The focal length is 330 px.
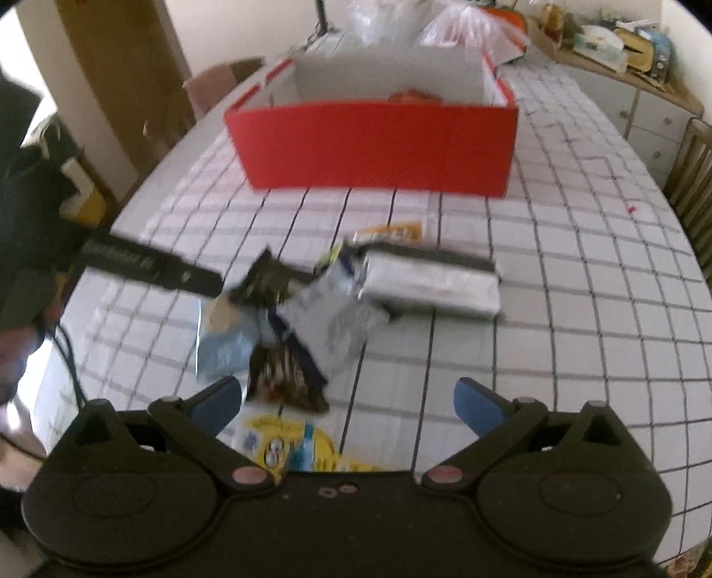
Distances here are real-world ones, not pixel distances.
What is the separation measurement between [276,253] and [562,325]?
0.256 metres

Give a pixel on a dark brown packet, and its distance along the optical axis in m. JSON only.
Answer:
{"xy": [285, 378], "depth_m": 0.200}

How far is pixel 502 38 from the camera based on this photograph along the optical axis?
0.433 metres

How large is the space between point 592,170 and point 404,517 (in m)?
0.454

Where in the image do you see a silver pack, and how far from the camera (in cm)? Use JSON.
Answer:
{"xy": [431, 285], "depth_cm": 21.7}

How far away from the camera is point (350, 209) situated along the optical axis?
0.320 m

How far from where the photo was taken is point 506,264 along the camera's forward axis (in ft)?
0.849

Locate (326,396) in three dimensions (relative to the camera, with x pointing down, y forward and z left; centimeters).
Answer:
(6.4, 22.1, 1.6)

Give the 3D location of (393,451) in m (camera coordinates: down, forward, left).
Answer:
(0.094, 0.194, -0.027)

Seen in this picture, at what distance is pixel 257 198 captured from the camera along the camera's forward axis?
35.3 cm

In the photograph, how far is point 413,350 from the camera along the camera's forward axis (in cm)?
23.0

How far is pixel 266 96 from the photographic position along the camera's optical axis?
339mm

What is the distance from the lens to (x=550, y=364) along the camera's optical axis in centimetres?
20.6

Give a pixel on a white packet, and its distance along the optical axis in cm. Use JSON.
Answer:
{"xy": [329, 320], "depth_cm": 22.8}

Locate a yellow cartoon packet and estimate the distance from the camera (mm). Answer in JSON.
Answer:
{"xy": [289, 445], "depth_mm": 193}

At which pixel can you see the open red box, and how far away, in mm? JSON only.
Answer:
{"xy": [378, 147], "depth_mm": 280}

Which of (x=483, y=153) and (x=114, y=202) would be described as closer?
(x=483, y=153)

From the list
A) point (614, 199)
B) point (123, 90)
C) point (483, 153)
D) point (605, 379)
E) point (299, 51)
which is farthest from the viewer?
point (123, 90)

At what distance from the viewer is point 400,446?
19.5cm

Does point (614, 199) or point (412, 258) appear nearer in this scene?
point (412, 258)

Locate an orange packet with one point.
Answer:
(395, 231)

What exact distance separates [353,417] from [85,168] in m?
2.087

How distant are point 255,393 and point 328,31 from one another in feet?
3.439
